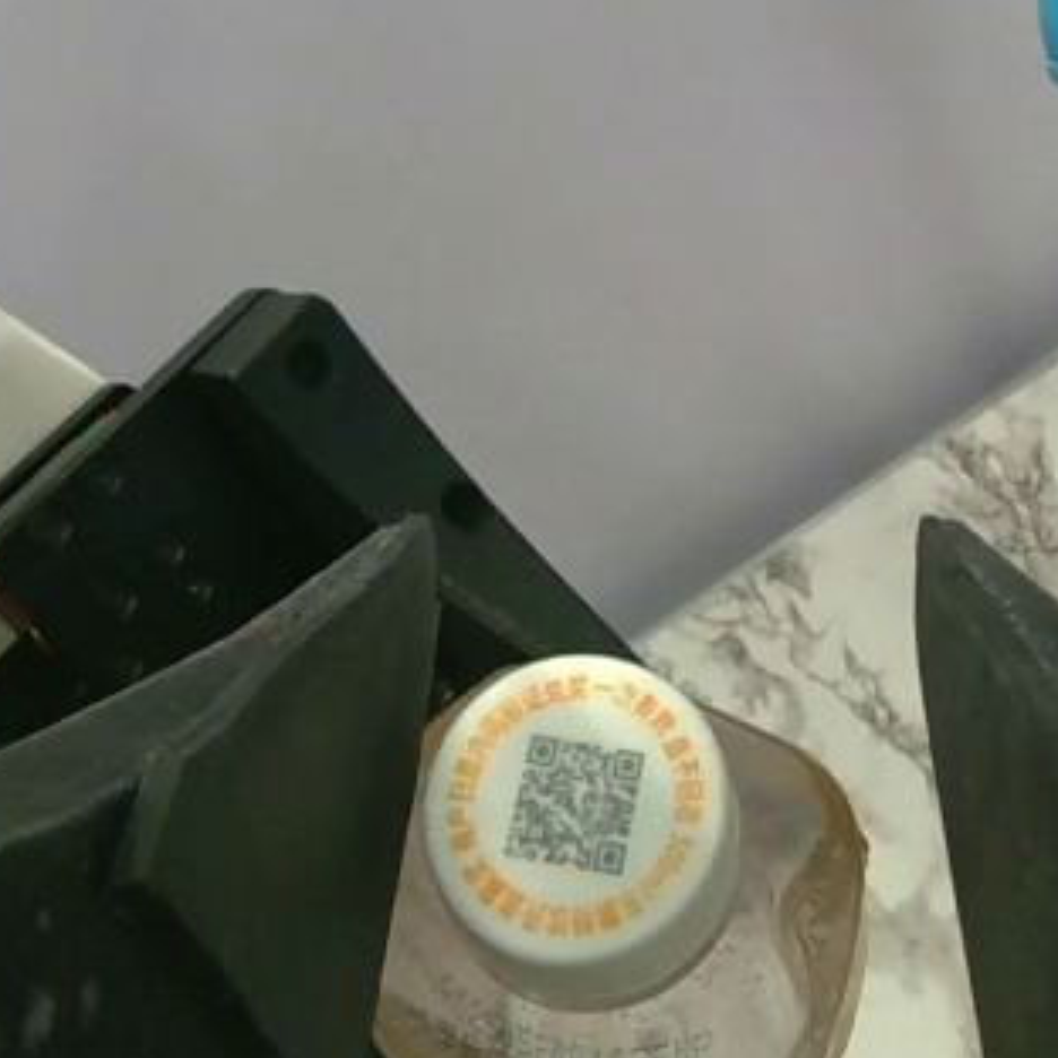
<question>Check whether the white cap at x=581, y=825 measures more than 4 cm from side to side.</question>
<answer>No.</answer>
<question>Give me the direct distance from the bottle at x=625, y=937 to the white cap at x=581, y=825. Report lengths in cm.</question>
<answer>Around 1.0 cm.</answer>
<question>Where along the depth axis is the white cap at x=581, y=825, counting from the camera in cm?</question>
<answer>Around 12.1 cm.</answer>
